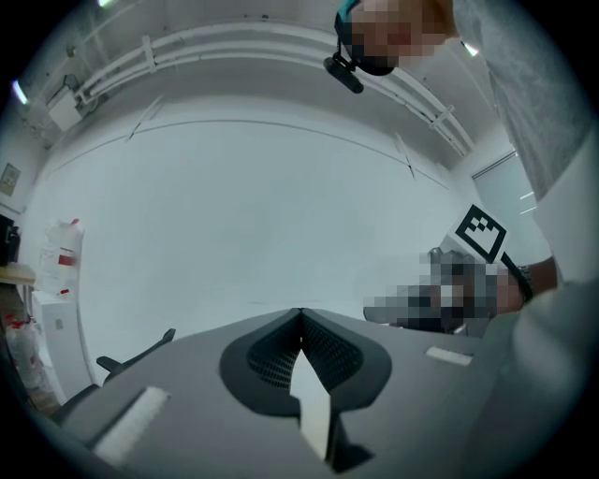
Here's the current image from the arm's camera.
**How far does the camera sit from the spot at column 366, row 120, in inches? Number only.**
45.6

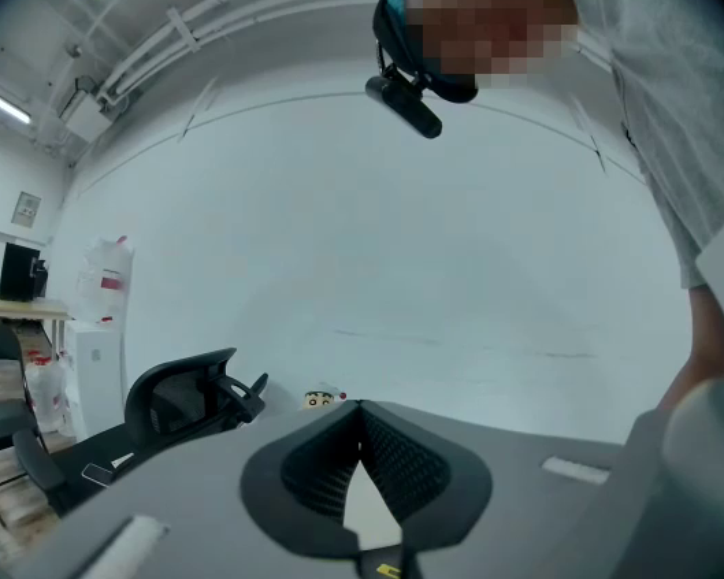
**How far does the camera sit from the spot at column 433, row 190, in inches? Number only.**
26.6

